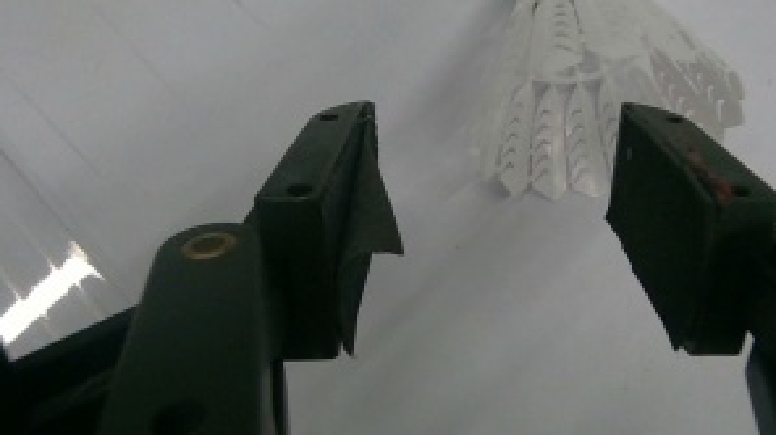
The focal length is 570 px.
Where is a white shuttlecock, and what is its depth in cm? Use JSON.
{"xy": [599, 53], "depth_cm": 11.1}
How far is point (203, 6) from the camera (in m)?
0.16
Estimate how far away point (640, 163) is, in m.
0.10
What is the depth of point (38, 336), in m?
0.14
